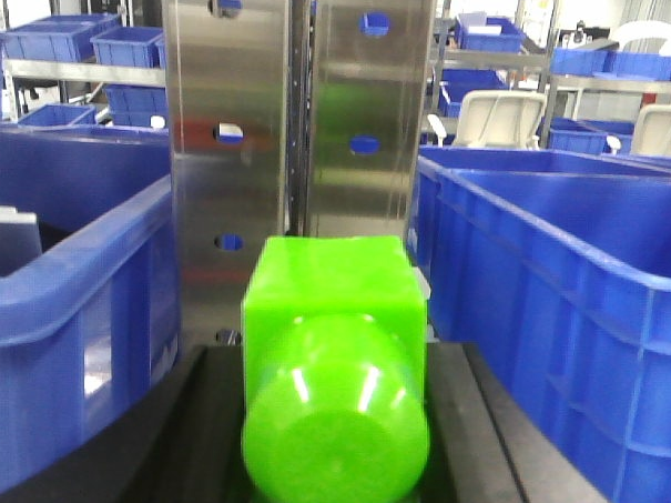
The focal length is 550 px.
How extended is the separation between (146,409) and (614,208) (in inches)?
25.70

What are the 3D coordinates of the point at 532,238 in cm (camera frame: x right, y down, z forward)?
(11.7, -0.8, 32.8)

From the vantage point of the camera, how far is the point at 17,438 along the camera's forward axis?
178 millimetres

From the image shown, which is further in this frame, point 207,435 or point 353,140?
point 353,140

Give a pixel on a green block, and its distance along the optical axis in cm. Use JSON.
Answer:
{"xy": [331, 299], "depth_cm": 8.6}

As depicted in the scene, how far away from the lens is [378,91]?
218mm

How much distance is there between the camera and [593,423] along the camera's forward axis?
268 millimetres

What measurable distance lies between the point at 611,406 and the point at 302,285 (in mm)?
218

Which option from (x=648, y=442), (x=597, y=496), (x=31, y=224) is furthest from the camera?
(x=648, y=442)

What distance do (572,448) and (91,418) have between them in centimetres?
23.3

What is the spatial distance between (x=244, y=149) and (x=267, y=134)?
0.037ft

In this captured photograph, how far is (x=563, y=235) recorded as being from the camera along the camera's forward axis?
0.30m

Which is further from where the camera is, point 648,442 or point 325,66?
point 648,442

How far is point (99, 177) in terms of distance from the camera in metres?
0.60

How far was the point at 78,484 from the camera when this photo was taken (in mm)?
68

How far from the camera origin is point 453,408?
0.08 m

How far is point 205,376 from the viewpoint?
0.311ft

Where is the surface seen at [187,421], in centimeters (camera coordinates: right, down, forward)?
(-2.3, 2.6, 8.6)
